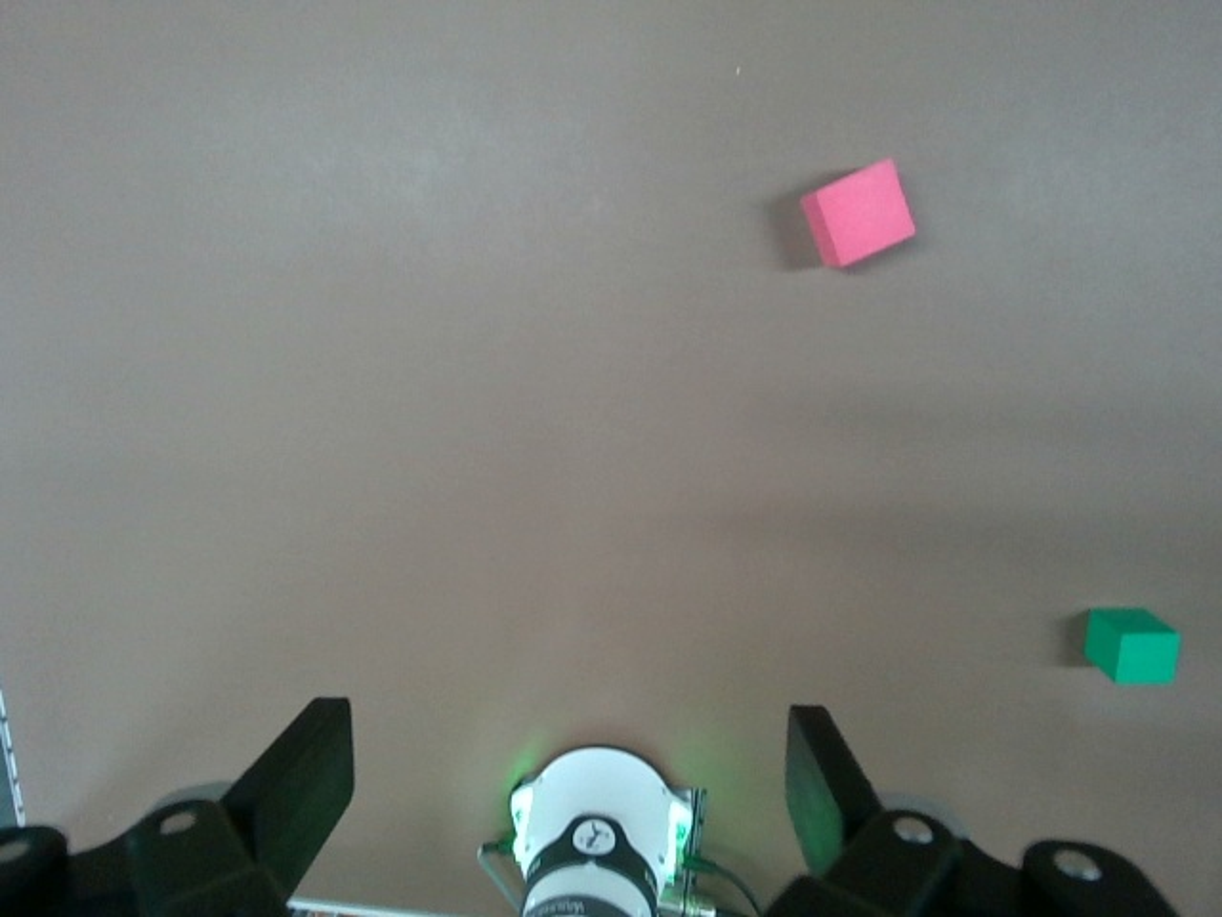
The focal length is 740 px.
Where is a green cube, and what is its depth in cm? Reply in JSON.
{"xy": [1131, 644], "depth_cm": 64.2}
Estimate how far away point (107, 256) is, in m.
0.653
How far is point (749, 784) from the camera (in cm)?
75.9
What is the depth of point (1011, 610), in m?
0.693
